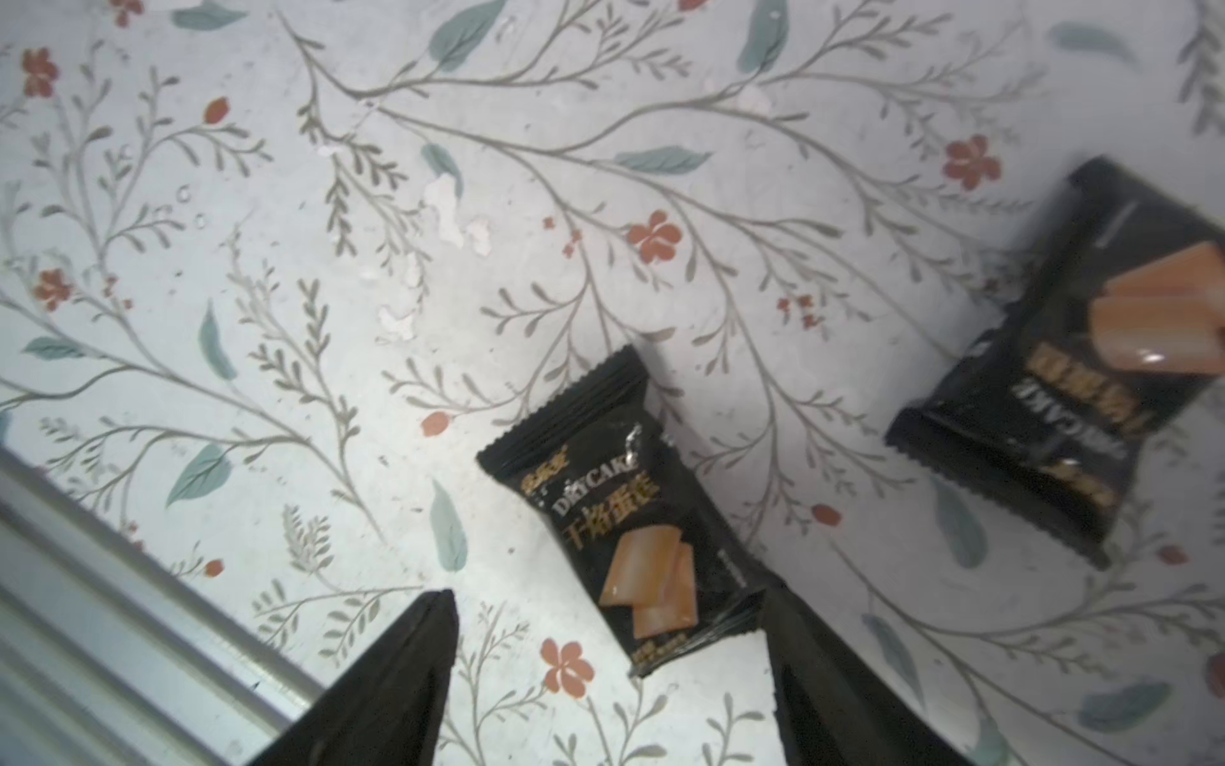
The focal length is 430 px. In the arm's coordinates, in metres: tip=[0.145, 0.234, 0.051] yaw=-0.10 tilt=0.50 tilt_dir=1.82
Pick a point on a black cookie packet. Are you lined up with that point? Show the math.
Black cookie packet: pixel (674, 581)
Spot straight below the gripper: (624, 574)
Gap right in the picture ≈ 0.013 m
Gap up in the picture ≈ -0.002 m
Picture right, in the arm's axes = (cos(yaw), sin(yaw)) = (cos(-0.10), sin(-0.10)) = (0.995, -0.100)
Picture up, in the arm's axes = (-sin(yaw), cos(yaw)) = (0.100, 0.995)
Move = gap right × picture right + gap up × picture up = 0.013 × (0.995, -0.100) + (-0.002) × (0.100, 0.995) = (0.013, -0.003) m
Goal = tip + move = (0.145, 0.234) + (0.013, -0.003) = (0.158, 0.231) m
Distance to move = √(0.013² + (-0.003)²) = 0.013 m
Lined up (within 0.02 m)? 0.013 < 0.02, so yes
